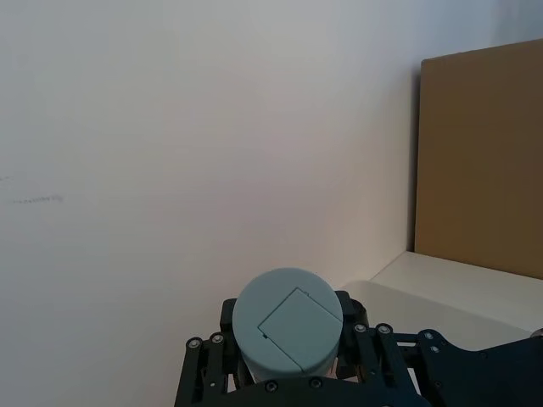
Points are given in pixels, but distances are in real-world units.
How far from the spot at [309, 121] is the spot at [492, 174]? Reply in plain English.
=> 19.9 inches
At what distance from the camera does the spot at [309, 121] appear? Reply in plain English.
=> 22.4 inches.
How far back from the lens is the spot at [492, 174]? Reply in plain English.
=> Looks like 30.6 inches.
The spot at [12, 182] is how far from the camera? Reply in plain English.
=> 11.3 inches.
